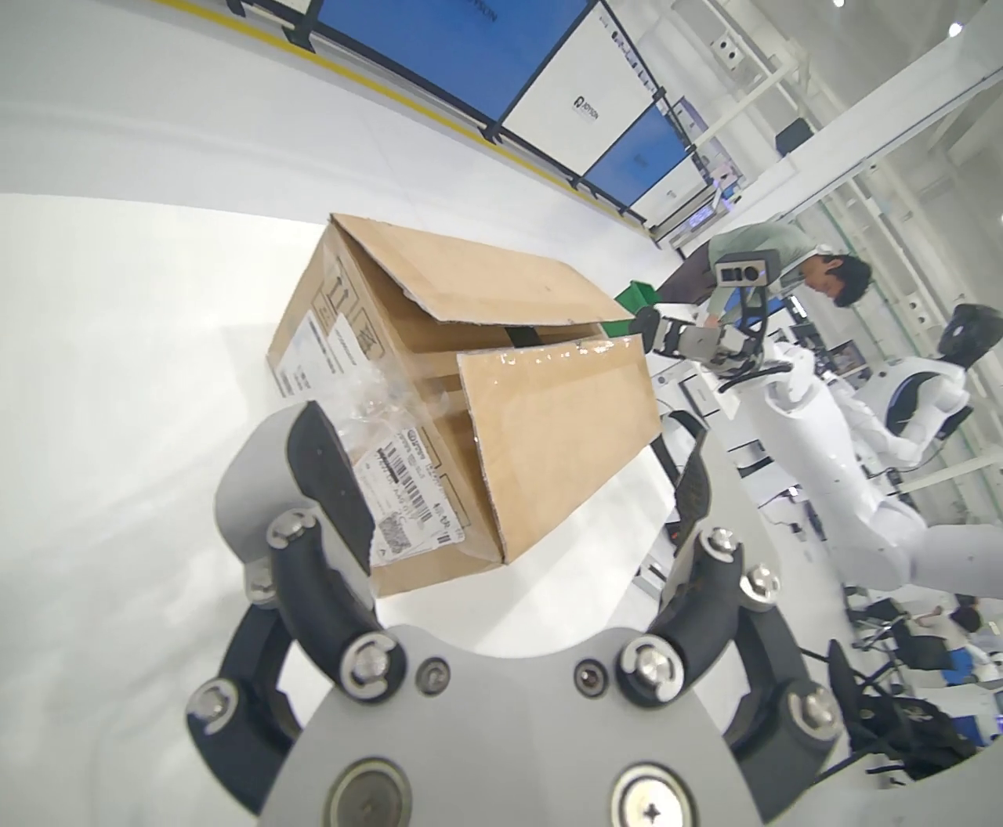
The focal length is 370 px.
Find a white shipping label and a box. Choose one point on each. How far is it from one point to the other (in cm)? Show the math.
White shipping label: pixel (402, 489), depth: about 23.4 cm
Box: pixel (517, 435), depth: about 22.2 cm
Offset in the image plane: about 8.1 cm
Depth offset = 23.4 - 22.2 = 1.2 cm
Distance = sqrt(offset in the image plane^2 + depth offset^2) = sqrt(8.1^2 + 1.2^2) = 8.2 cm
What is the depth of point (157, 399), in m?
0.26
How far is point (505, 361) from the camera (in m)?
0.22
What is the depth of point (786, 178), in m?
4.13
